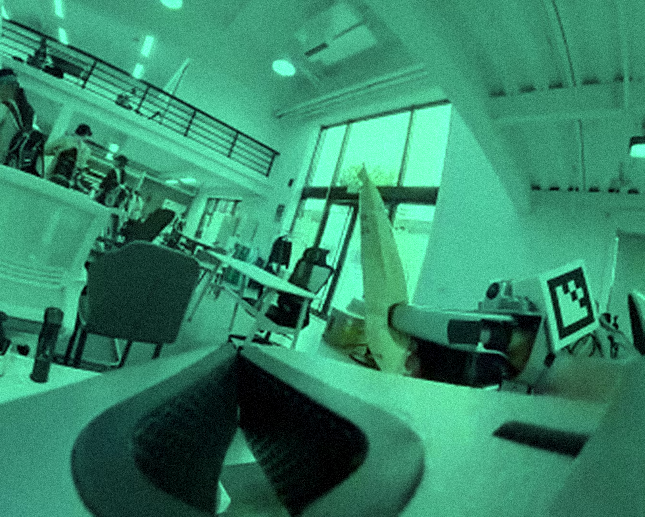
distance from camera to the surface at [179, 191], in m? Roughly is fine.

6.0

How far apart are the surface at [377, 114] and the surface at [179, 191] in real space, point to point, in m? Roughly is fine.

4.7

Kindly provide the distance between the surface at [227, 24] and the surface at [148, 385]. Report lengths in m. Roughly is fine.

6.5

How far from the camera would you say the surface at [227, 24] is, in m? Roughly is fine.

4.4

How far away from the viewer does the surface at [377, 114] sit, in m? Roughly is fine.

5.6

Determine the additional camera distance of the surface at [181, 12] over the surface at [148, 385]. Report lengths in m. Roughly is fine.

3.7

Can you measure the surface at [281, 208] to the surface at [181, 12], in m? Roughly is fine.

4.7

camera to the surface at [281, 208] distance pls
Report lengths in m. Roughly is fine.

6.6

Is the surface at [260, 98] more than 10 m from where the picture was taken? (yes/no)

no

